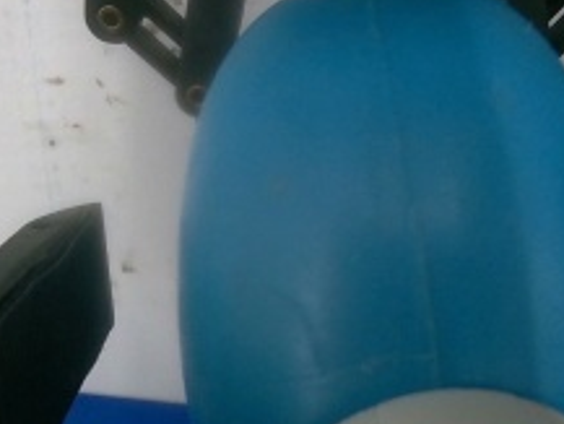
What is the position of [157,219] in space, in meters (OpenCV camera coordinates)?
(-0.065, 0.004, 0.294)

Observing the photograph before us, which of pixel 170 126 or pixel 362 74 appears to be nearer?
pixel 362 74

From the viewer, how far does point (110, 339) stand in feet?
1.05

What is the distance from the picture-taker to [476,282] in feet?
0.20

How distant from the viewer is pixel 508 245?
6.1 cm

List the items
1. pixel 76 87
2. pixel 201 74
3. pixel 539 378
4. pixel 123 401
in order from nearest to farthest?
pixel 539 378
pixel 201 74
pixel 76 87
pixel 123 401

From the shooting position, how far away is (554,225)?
6.3 centimetres

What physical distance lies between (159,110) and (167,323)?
11.8cm

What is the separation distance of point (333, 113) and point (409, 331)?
0.03 metres

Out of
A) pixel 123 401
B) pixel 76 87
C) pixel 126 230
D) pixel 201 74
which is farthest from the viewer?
pixel 123 401

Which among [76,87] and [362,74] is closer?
[362,74]

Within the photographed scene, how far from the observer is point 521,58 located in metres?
0.07

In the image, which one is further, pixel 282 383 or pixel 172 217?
pixel 172 217

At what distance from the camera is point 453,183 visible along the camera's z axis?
6.3 cm

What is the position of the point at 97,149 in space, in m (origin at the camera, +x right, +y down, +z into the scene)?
(-0.094, -0.032, 0.285)

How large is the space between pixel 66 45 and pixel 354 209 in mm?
248

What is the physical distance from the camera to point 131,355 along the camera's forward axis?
323mm

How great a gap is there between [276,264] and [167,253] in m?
0.24

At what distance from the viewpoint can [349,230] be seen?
62 mm

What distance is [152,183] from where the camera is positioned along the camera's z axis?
0.29 m

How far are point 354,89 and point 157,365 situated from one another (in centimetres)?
28.7

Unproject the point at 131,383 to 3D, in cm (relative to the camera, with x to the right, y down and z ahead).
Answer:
(-8.8, 10.0, 33.0)

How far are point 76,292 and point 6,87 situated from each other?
0.757 feet
